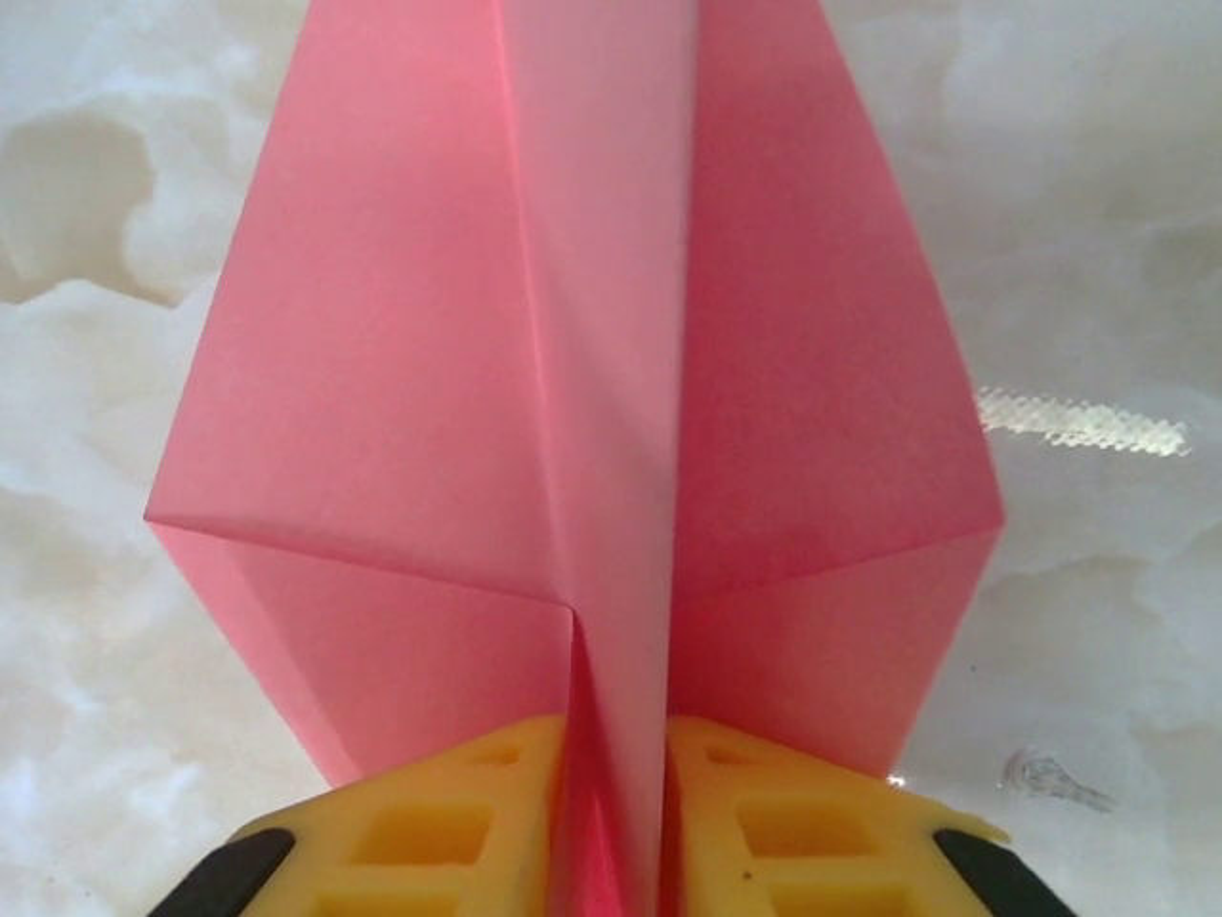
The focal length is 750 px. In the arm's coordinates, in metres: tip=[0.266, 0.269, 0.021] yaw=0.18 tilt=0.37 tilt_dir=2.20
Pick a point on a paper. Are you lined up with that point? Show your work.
Paper: at (531, 237)
Spot straight below the gripper: (616, 750)
Gap right in the image ≈ -0.012 m
Gap up in the image ≈ 0.063 m
Image right, in the arm's axes = (cos(yaw), sin(yaw)) = (cos(0.18), sin(0.18)) = (0.984, 0.179)
Image up, in the arm's axes = (-sin(yaw), cos(yaw)) = (-0.179, 0.984)
Move = gap right × image right + gap up × image up = -0.012 × (0.984, 0.179) + 0.063 × (-0.179, 0.984) = (-0.023, 0.060) m
Target = tip + move = (0.266, 0.269) + (-0.023, 0.060) = (0.243, 0.329) m
Length of the move = √((-0.023)² + 0.060²) = 0.064 m
Lined up (within 0.02 m)? 0.064 ≥ 0.02, so no
